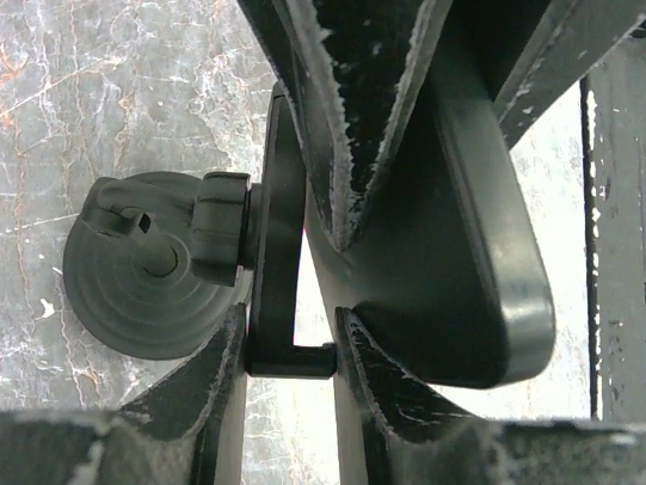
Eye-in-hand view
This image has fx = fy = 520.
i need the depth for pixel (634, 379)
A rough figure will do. 357 millimetres.
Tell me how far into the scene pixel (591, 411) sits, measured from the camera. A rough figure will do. 348 millimetres.
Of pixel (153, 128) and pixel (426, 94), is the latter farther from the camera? No.
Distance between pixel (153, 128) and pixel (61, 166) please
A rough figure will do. 60 millimetres.
